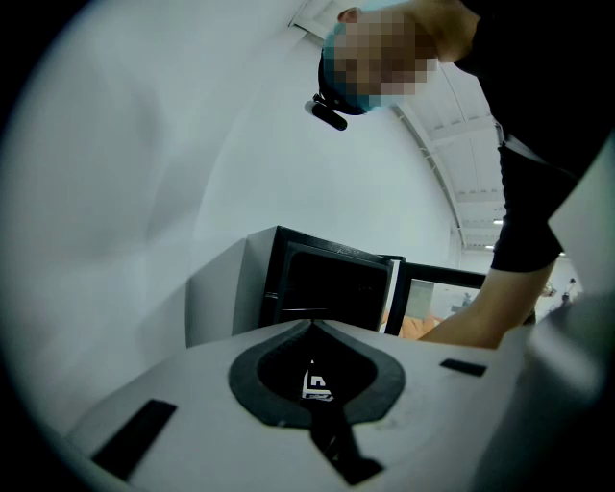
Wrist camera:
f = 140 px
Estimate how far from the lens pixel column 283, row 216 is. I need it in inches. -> 21.9 inches
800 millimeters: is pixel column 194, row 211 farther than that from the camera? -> no
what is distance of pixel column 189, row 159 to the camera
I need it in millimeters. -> 349 millimeters
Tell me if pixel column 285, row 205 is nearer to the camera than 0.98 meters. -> yes
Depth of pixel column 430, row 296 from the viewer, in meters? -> 0.328 meters
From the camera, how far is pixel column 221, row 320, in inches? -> 16.0 inches
